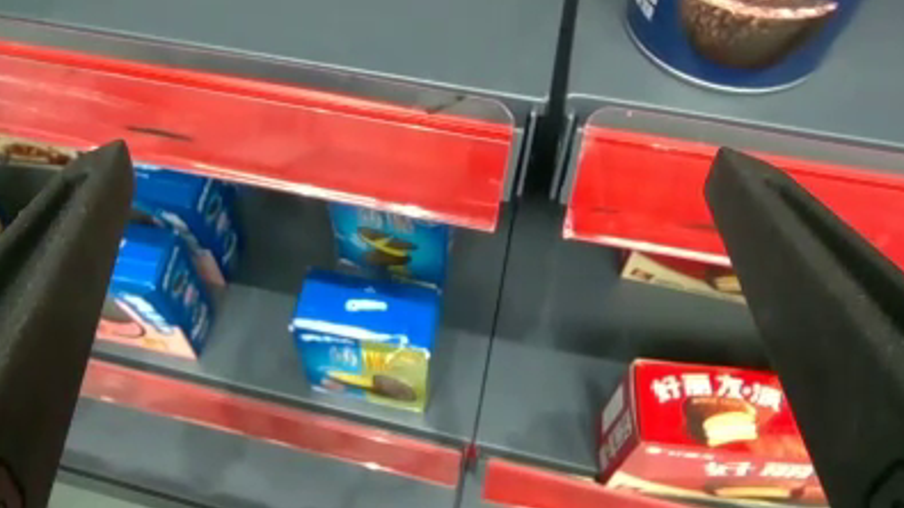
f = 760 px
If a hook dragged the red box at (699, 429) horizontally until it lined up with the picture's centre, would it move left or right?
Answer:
left
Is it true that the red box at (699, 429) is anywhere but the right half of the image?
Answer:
no
